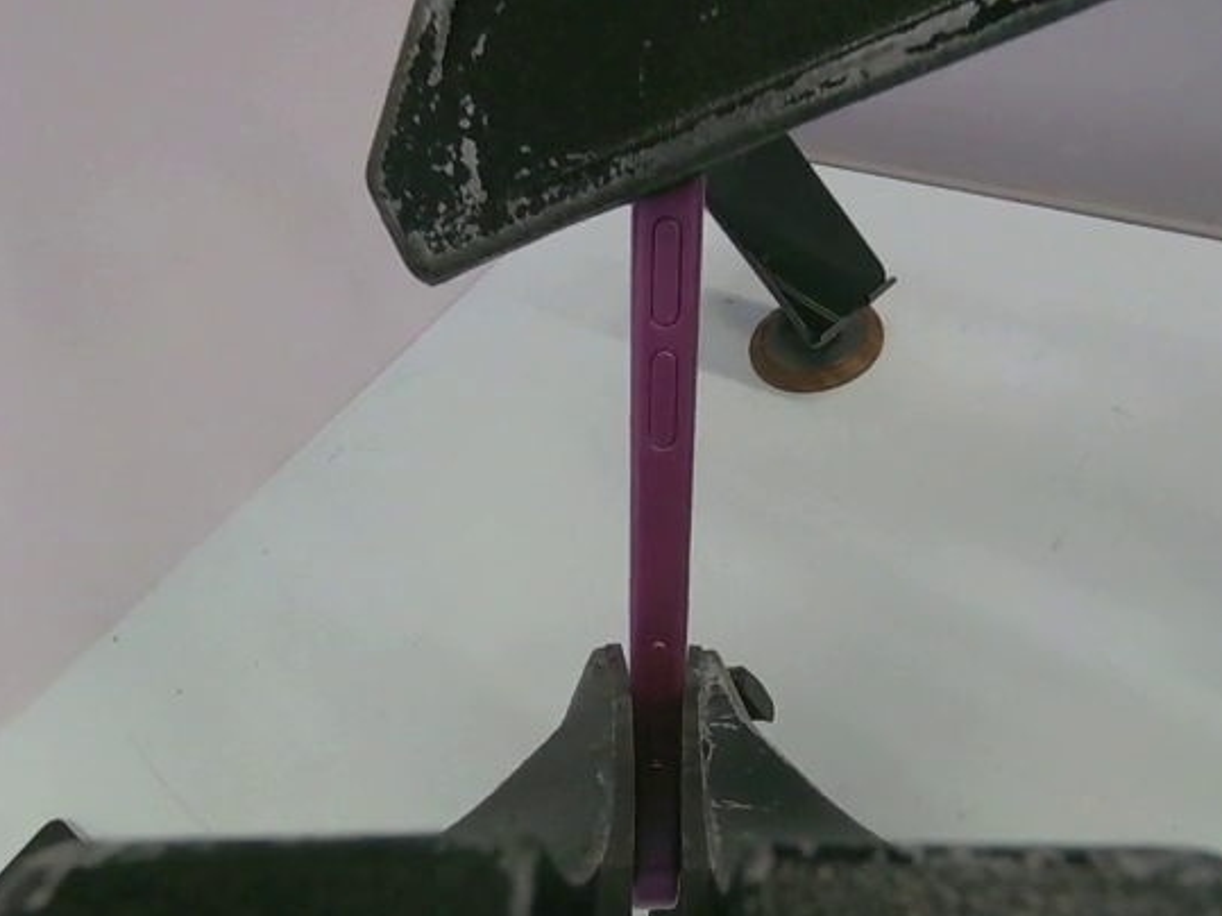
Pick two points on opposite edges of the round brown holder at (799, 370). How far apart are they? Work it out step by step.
Real size ≈ 8.9 cm
Opposite edges: (751, 353), (880, 347)
Apparent size = √((880 − 751)² + (353 − 347)²) = 129 px
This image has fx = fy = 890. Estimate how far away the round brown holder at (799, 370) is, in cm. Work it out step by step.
Depth = focal length × real size ÷ apparent size = 890 × 8.9 ÷ 129 = 61.4 cm
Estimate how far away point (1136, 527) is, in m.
0.477
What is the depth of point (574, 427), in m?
0.643
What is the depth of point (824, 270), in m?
0.550
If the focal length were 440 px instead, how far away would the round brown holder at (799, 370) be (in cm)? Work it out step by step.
Depth = focal length × real size ÷ apparent size = 440 × 8.9 ÷ 129 = 30.4 cm
